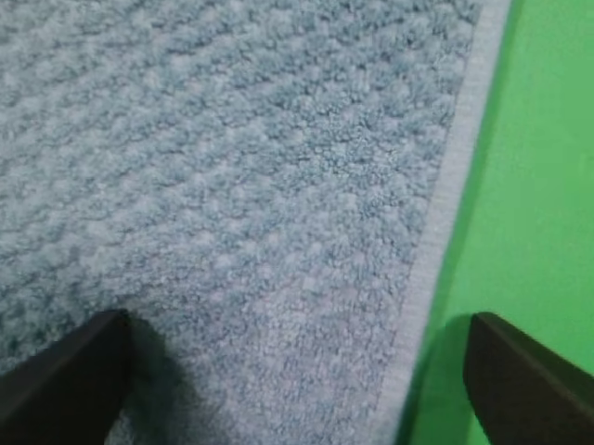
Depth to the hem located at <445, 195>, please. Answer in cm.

Maybe 11.4 cm.

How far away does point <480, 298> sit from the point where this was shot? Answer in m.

Close to 0.119 m.

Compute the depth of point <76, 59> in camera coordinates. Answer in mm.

Maybe 113 mm.

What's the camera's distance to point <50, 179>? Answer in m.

The depth is 0.113 m.

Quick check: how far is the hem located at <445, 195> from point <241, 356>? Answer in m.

They're about 0.053 m apart.

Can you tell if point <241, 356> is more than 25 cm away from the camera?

No

